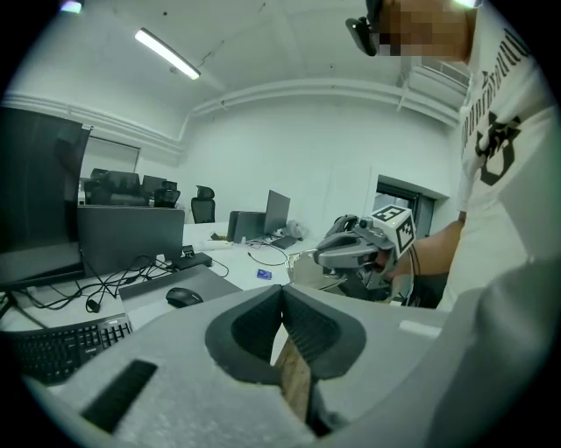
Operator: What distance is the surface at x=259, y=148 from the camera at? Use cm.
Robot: 202.4 centimetres
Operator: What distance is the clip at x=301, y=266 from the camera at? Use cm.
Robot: 23.4 centimetres
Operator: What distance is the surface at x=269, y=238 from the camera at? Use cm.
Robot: 132.9 centimetres
